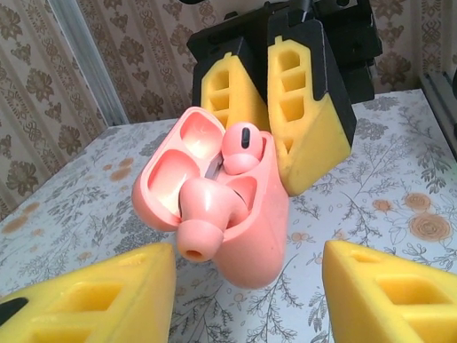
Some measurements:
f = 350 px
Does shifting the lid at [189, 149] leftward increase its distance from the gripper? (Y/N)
Y
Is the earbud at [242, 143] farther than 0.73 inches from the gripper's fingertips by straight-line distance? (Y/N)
Y
